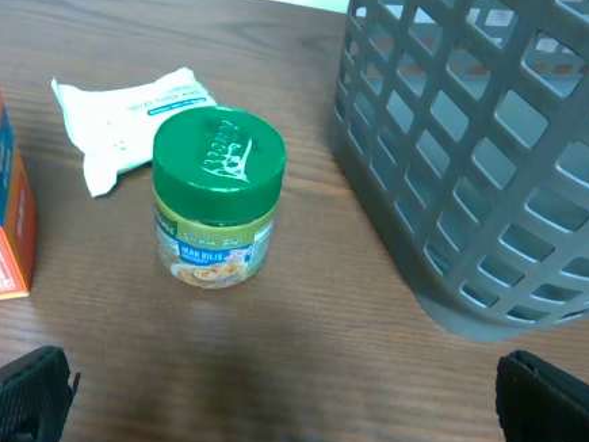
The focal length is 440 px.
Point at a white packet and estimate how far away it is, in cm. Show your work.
Pixel: (113, 119)
Edge pixels: (71, 139), (204, 89)
Apparent size = √((204 − 71)² + (139 − 89)²) = 142 px
Real size ≈ 10.2 cm
Distance = focal length × real size ÷ apparent size = 440 × 10.2 ÷ 142 = 31.6 cm
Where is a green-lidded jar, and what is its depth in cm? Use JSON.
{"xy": [218, 147], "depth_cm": 21.5}
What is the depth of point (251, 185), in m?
0.201
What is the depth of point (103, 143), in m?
0.281
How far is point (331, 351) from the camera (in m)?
0.242
